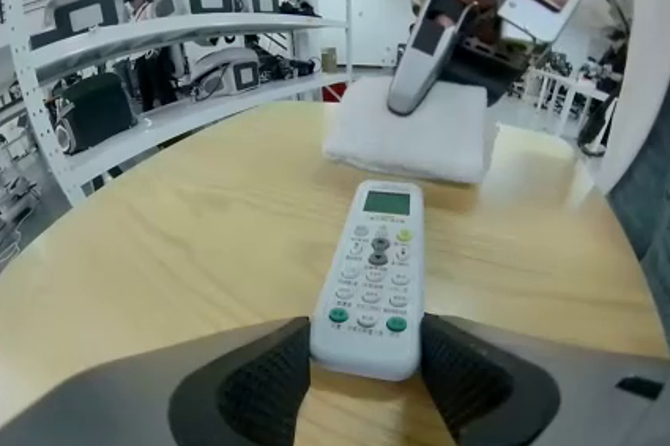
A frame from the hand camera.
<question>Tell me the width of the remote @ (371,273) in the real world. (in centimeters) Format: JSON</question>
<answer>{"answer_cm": 4.4}</answer>
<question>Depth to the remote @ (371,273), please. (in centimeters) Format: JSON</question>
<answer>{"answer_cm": 10.6}</answer>
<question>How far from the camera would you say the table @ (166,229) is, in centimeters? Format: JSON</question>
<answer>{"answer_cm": 17.0}</answer>
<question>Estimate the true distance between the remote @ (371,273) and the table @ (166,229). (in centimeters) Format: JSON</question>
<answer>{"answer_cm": 18.4}</answer>
